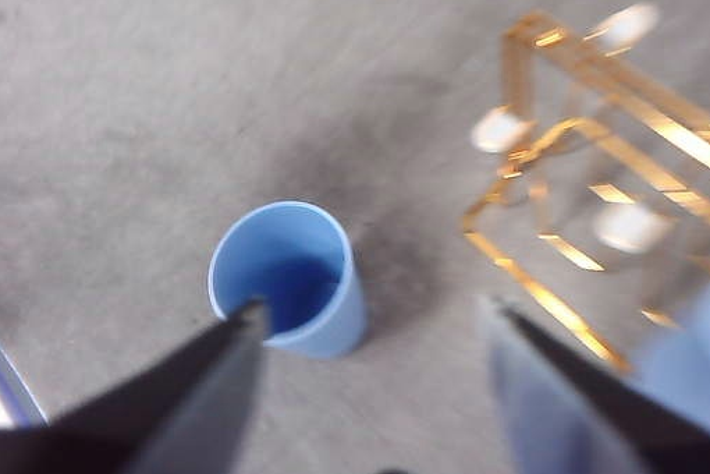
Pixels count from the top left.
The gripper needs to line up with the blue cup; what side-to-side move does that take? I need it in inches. Left 2.5 inches.
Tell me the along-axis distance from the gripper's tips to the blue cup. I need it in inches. About 10.0 inches.
